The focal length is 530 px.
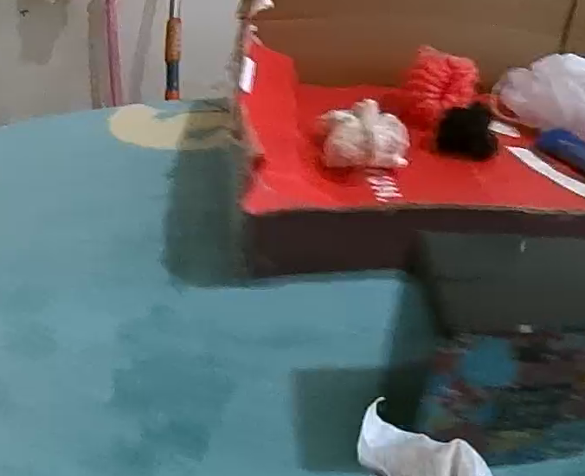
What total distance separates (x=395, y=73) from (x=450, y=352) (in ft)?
1.211

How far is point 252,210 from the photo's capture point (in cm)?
20.6

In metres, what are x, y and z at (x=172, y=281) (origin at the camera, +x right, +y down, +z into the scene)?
(-0.054, 0.017, 0.233)

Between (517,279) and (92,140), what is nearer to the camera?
(517,279)

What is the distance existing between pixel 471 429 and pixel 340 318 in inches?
3.27

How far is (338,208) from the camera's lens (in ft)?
0.672

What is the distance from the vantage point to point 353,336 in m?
0.204

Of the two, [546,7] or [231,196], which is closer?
[231,196]

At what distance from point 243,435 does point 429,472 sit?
0.076m

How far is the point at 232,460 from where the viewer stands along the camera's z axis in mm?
158

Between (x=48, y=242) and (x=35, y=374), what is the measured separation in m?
0.094

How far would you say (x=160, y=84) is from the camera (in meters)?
1.294

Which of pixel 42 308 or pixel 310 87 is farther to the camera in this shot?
pixel 310 87

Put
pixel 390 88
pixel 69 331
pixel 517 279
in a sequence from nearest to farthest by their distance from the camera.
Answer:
pixel 517 279 < pixel 69 331 < pixel 390 88

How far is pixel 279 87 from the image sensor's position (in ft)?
1.193

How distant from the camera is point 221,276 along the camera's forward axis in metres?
0.236

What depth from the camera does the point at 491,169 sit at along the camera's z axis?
1.055ft

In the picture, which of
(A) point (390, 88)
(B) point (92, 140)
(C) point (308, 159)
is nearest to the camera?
(C) point (308, 159)

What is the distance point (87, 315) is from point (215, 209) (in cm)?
9.3

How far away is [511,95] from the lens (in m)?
0.393

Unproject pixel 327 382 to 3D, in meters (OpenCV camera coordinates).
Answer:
(0.012, 0.051, 0.184)

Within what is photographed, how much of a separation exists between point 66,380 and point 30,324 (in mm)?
43

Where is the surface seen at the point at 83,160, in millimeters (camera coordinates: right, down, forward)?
(-145, -58, 345)
